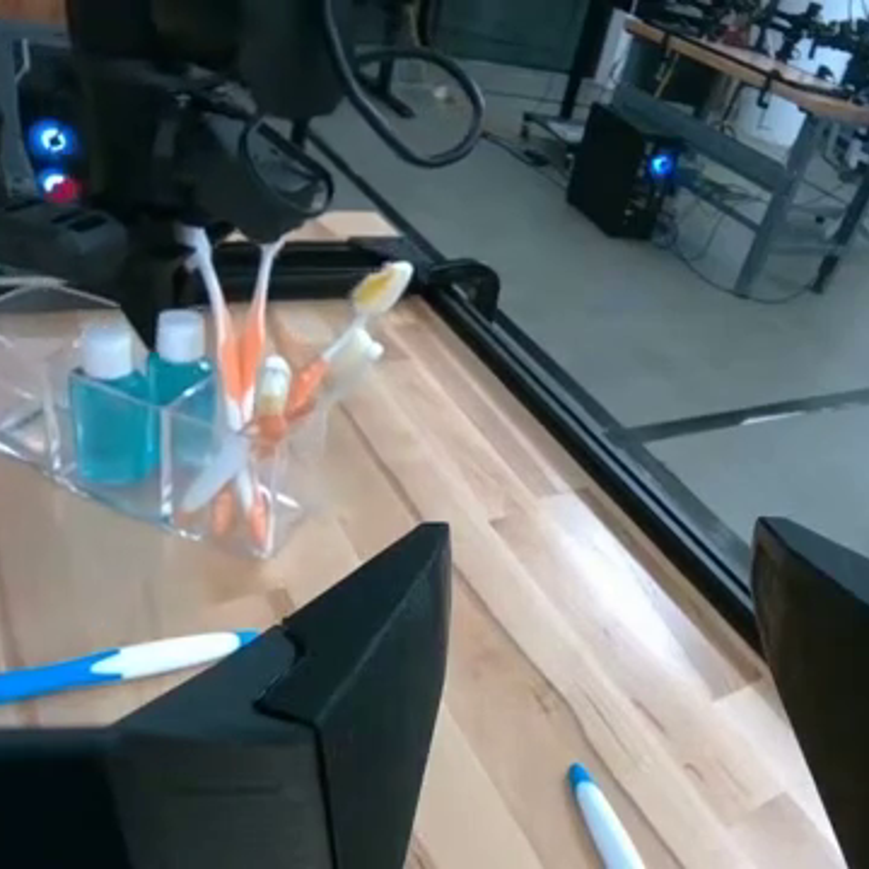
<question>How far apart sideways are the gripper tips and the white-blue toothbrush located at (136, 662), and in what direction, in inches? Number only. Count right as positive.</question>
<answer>-7.4</answer>
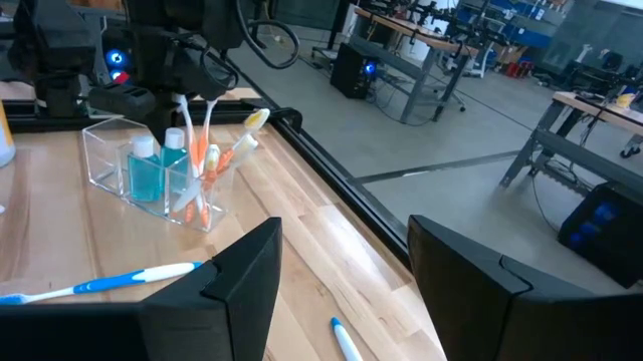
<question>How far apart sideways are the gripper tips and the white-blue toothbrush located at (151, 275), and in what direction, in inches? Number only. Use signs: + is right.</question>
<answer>-7.4</answer>
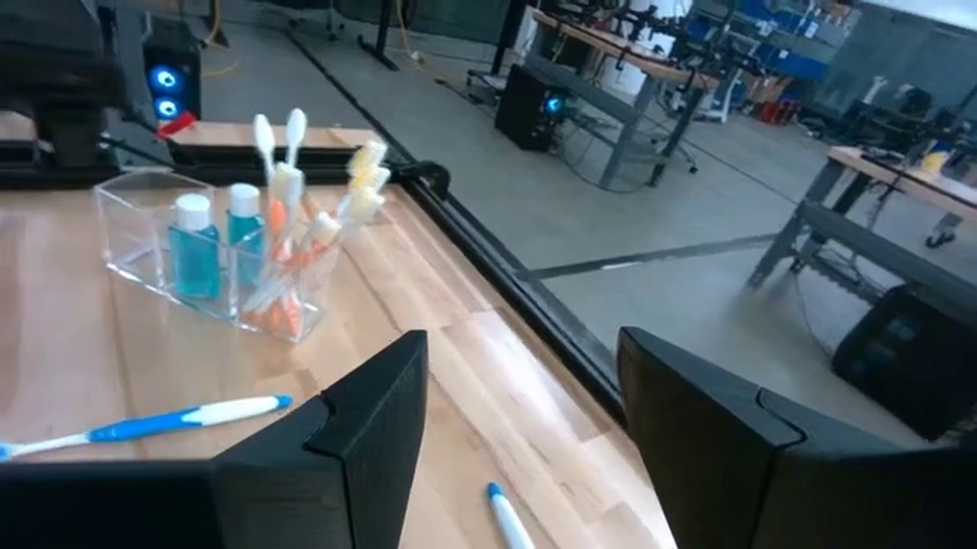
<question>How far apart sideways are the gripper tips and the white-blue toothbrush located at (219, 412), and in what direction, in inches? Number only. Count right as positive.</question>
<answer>-7.6</answer>
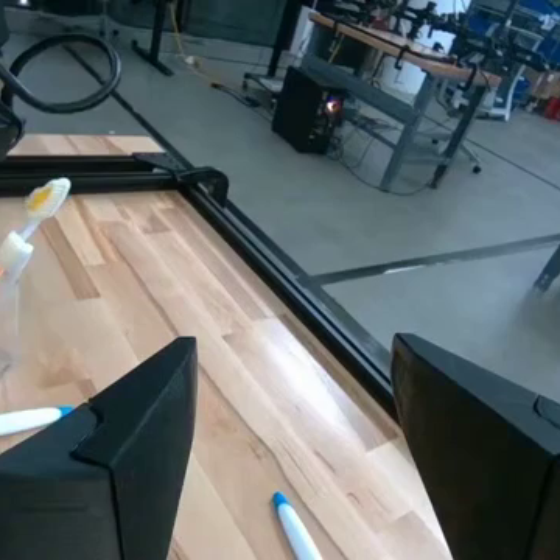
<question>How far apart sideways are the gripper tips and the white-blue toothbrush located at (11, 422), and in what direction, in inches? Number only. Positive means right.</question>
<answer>-7.0</answer>
